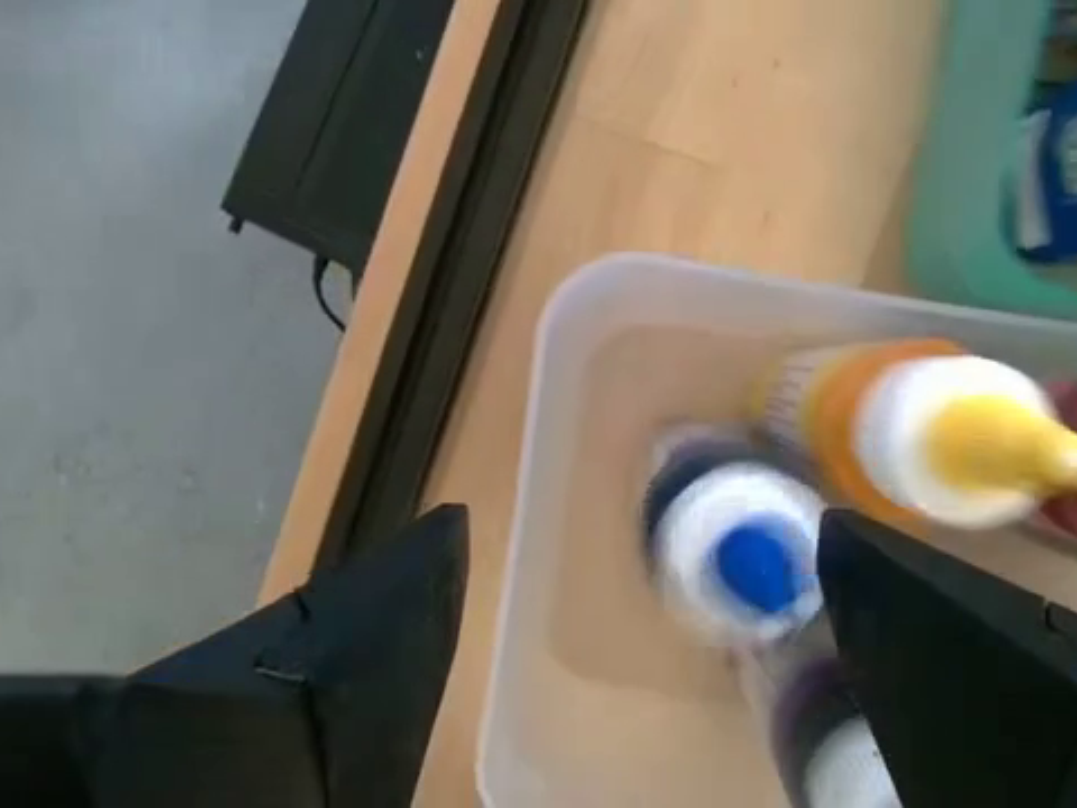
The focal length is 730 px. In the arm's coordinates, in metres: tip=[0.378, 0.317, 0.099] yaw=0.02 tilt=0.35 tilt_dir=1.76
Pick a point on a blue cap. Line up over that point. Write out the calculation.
Blue cap: pixel (763, 575)
Going straight down, the gripper lands at: (639, 521)
Error right in the image ≈ 0.018 m
Error up in the image ≈ -0.005 m
Image right, in the arm's axes = (cos(yaw), sin(yaw)) = (cos(0.02), sin(0.02)) = (1.000, 0.020)
Image up, in the arm's axes = (-sin(yaw), cos(yaw)) = (-0.020, 1.000)
Move = error right · image right + error up · image up = 0.018 · (1.000, 0.020) + (-0.005) · (-0.020, 1.000) = (0.018, -0.005) m
Target = tip + move = (0.378, 0.317) + (0.018, -0.005) = (0.396, 0.312) m
Distance to move = √(0.018² + (-0.005)²) = 0.019 m
Lined up to begin with (within 0.02 m)? 0.019 < 0.02, so yes
